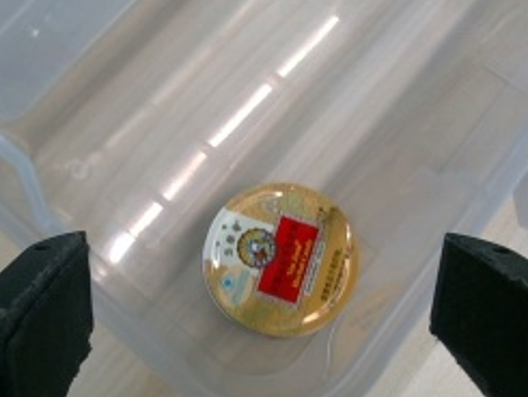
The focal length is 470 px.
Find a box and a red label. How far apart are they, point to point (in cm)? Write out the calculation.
Box: pixel (35, 102), depth: about 25.7 cm
Red label: pixel (281, 259), depth: about 20.9 cm
Difference across the image: about 15.4 cm
Depth difference = 25.7 - 20.9 = 4.8 cm
Distance = sqrt(difference across the image^2 + depth difference^2) = sqrt(15.4^2 + 4.8^2) = 16.1 cm
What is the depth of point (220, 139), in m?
0.249
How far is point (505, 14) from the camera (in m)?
0.261
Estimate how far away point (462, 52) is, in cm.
25.6
